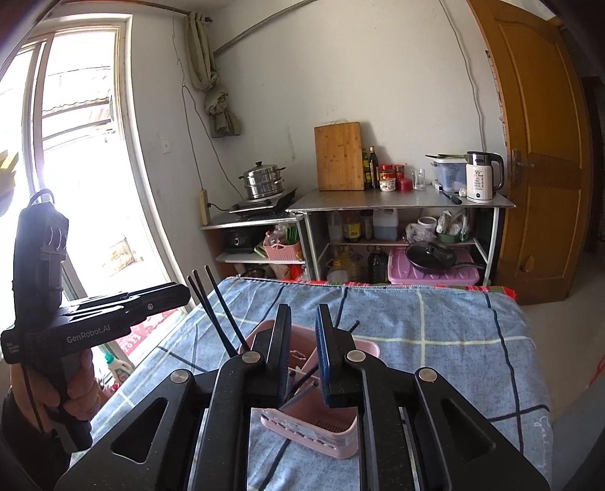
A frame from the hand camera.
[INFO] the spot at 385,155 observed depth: 128.9 centimetres
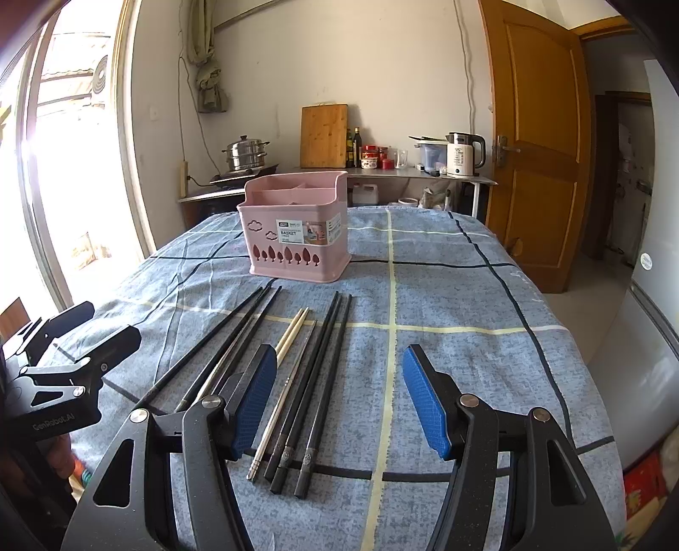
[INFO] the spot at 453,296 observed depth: 29.4 centimetres
